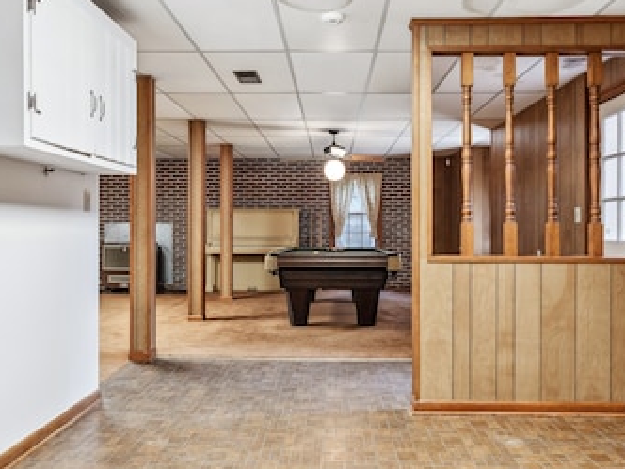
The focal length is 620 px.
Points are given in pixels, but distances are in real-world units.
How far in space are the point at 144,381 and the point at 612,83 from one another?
4.05 meters

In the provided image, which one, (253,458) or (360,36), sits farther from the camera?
(360,36)

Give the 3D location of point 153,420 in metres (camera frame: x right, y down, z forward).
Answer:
(-0.92, 1.08, 3.62)

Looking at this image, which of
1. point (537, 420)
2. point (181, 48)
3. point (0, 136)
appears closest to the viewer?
point (0, 136)

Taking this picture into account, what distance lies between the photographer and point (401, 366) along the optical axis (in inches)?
199

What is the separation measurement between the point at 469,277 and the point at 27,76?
2580 mm

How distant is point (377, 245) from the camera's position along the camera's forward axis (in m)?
11.0

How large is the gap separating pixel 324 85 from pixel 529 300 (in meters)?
2.73

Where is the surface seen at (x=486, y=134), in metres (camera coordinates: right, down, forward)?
(2.32, -1.33, 8.17)

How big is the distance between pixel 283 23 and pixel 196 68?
1351 mm

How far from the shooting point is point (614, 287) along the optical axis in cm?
367

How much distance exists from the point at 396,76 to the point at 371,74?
22 cm

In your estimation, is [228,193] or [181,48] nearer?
[181,48]

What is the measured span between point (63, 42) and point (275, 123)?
15.6 feet

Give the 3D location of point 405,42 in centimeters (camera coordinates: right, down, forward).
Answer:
(63, -129, 415)

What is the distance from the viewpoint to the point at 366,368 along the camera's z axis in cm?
500

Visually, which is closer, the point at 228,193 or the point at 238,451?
the point at 238,451

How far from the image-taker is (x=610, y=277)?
12.0 ft

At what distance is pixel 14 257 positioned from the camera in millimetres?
2953

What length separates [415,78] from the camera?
3759 mm

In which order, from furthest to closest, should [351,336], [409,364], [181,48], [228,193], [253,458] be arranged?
[228,193] → [351,336] → [409,364] → [181,48] → [253,458]

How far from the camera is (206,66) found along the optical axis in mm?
4830

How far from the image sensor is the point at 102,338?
6.33 m
